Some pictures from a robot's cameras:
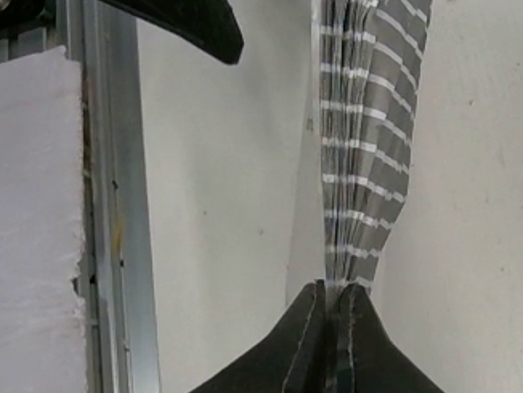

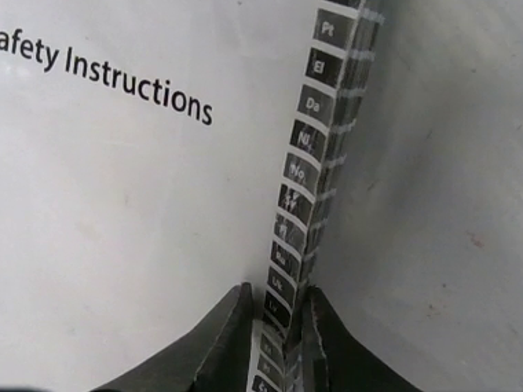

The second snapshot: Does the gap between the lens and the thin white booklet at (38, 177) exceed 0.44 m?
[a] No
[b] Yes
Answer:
[a]
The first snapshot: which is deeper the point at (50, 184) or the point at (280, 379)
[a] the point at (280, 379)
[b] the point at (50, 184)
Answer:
[b]
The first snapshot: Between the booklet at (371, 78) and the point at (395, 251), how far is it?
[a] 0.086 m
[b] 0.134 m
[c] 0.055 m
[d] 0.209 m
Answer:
[d]
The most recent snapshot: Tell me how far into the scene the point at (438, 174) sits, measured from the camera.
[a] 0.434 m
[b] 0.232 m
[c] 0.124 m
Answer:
[c]
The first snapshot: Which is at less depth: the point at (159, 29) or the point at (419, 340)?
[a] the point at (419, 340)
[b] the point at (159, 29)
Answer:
[a]
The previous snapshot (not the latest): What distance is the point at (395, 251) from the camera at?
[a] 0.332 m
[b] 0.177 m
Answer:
[a]
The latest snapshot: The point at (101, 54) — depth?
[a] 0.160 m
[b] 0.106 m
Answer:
[a]
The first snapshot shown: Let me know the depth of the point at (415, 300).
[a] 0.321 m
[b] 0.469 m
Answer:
[a]
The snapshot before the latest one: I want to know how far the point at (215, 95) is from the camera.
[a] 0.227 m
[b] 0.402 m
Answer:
[b]
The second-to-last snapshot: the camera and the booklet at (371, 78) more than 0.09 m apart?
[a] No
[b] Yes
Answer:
[b]
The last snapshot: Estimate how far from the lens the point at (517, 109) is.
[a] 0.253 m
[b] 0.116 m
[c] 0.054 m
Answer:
[b]
